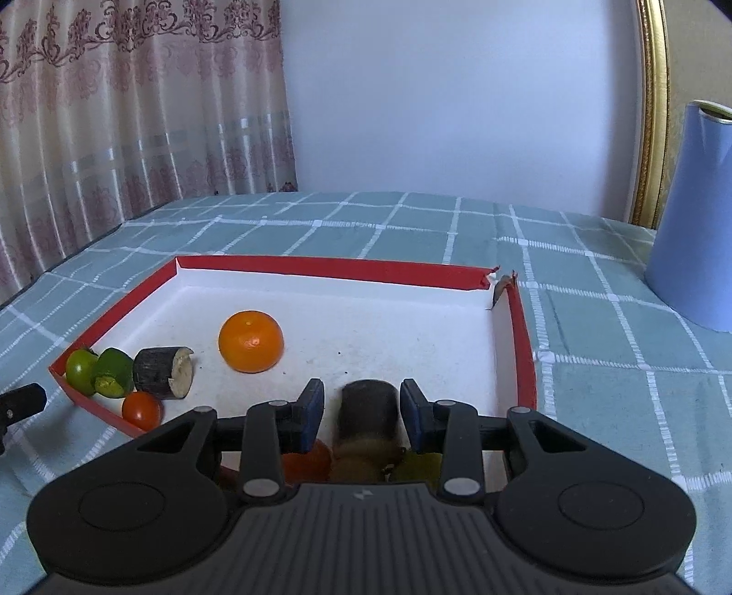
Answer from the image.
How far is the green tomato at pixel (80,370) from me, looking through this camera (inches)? 7.3 in
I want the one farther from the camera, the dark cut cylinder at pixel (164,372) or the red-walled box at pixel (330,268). the red-walled box
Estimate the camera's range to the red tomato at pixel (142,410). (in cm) 16.4 cm
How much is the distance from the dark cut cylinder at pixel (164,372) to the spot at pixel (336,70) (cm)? 117.3 cm
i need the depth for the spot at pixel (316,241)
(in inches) 16.1 in
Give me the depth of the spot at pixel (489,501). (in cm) 5.3 cm
